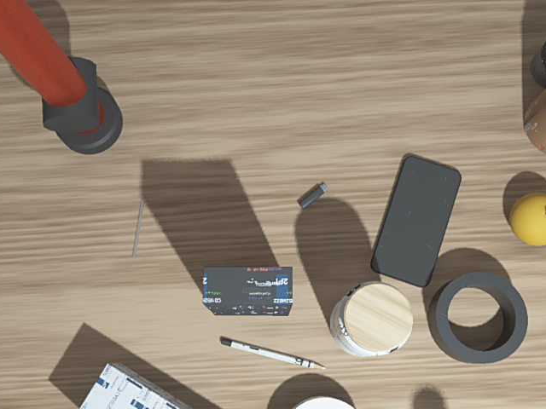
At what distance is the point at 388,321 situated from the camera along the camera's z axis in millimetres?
782

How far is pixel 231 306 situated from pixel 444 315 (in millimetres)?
258

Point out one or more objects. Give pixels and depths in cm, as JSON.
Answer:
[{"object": "jar", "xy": [372, 319], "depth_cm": 78.2}, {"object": "plug", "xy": [312, 196], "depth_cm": 95.5}, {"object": "phone", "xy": [415, 221], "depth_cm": 94.9}]

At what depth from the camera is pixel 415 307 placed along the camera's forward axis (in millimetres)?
936

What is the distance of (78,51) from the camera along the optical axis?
1.001 m

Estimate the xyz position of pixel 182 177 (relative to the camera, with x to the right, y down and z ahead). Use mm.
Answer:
(-114, -34, 967)

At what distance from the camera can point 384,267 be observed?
3.074 ft

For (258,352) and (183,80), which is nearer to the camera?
(258,352)

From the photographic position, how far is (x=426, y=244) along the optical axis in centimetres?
94.3

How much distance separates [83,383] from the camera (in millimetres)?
915

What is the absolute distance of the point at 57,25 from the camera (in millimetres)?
1008

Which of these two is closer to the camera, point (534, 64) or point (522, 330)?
point (522, 330)

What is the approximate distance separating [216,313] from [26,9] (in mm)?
407

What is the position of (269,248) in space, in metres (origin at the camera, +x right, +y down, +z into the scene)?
(-0.005, 0.054, 0.949)

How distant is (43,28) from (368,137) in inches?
16.97

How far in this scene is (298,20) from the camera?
3.317 feet

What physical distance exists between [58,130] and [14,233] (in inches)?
6.13
